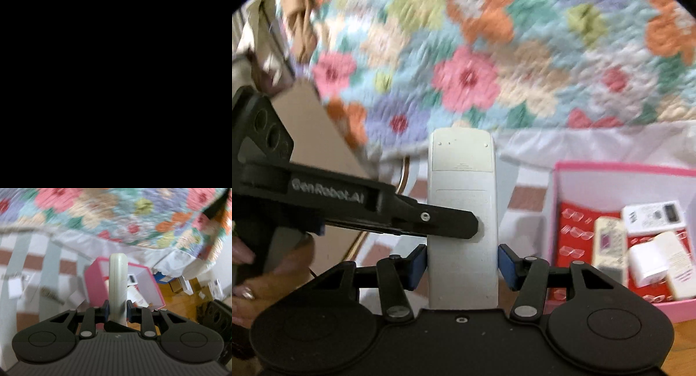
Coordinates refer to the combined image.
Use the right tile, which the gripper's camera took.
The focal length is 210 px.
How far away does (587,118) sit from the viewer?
0.308 meters

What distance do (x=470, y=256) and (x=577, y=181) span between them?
0.803 feet

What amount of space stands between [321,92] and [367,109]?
167 millimetres

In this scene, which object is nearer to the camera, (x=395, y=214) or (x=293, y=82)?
(x=395, y=214)

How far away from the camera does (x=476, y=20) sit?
268 mm

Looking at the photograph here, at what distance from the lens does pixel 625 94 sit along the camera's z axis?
225 mm

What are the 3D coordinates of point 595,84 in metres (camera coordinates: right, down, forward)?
(0.205, -0.179, 0.249)

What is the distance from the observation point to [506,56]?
315 millimetres

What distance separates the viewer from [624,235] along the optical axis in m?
0.249

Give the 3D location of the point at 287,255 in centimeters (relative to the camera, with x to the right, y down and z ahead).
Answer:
(-9.9, 3.1, 9.0)

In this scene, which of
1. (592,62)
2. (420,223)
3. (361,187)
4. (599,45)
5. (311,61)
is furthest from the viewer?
(311,61)

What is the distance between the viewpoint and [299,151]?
349 millimetres

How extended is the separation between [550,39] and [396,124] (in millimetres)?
385

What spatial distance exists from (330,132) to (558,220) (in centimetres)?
49.7

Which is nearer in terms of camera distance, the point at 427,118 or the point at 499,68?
the point at 499,68

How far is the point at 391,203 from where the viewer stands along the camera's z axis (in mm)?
91

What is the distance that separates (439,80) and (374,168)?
0.985ft

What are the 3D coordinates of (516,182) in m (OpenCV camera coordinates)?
(0.116, -0.038, 0.449)

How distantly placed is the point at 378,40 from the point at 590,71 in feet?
1.471

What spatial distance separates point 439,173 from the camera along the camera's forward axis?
0.140 meters

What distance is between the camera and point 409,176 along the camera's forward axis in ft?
1.915

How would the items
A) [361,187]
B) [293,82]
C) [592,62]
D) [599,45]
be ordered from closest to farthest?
[361,187], [599,45], [592,62], [293,82]

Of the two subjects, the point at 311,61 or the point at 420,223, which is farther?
the point at 311,61
